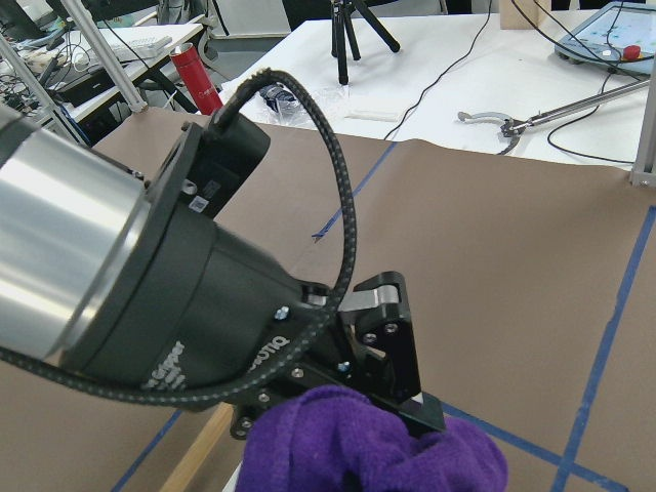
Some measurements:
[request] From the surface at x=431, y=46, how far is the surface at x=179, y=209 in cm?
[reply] 119.7 cm
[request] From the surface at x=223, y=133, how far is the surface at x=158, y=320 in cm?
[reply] 12.3 cm
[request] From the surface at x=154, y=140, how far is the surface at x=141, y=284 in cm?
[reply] 102.6 cm
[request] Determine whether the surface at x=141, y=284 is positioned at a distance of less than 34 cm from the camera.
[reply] yes
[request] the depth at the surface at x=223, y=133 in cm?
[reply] 27.6 cm
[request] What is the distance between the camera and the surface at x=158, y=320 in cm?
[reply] 20.0 cm
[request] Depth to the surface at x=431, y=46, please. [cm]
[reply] 124.8 cm
